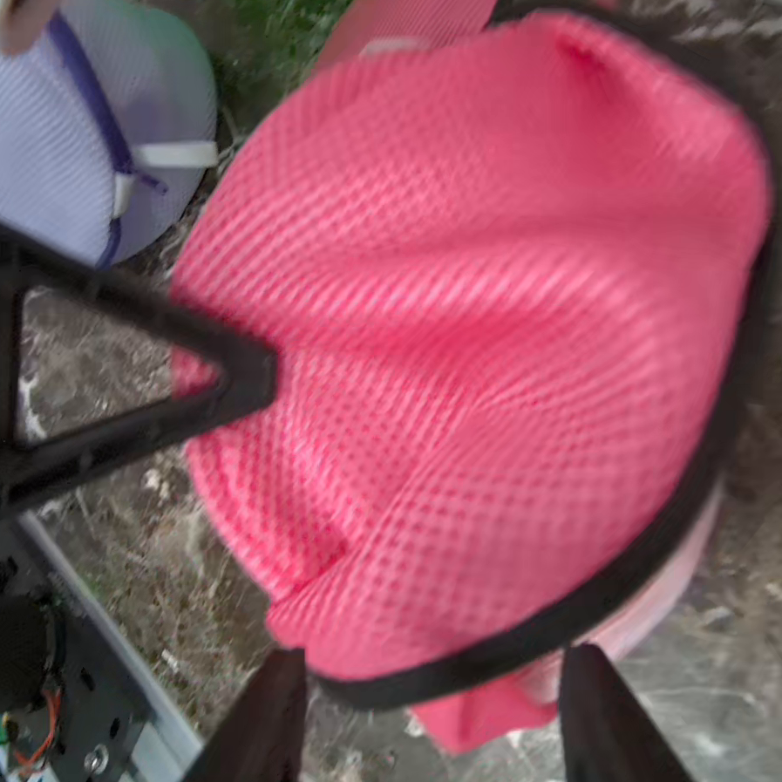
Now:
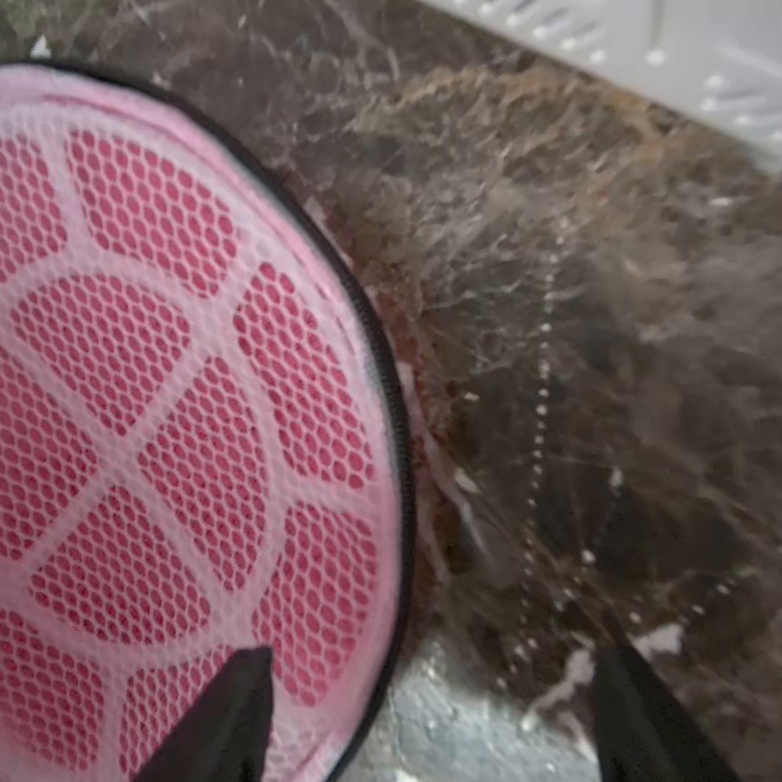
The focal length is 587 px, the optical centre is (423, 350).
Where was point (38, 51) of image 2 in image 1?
hidden
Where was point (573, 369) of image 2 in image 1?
out of view
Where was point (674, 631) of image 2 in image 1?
out of view
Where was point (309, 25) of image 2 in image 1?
out of view
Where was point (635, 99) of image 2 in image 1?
out of view
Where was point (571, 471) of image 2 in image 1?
out of view
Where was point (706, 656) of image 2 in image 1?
out of view
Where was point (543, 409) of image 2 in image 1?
out of view
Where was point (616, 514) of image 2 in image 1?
out of view
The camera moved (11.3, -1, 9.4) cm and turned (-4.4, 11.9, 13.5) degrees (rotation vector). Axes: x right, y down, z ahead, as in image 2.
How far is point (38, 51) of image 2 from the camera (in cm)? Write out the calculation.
In image 1: hidden, so can't triangulate
Depth by eye: about 17.2 cm
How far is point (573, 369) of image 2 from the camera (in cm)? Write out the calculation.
In image 1: out of view, so can't triangulate
Depth by eye: about 12.1 cm
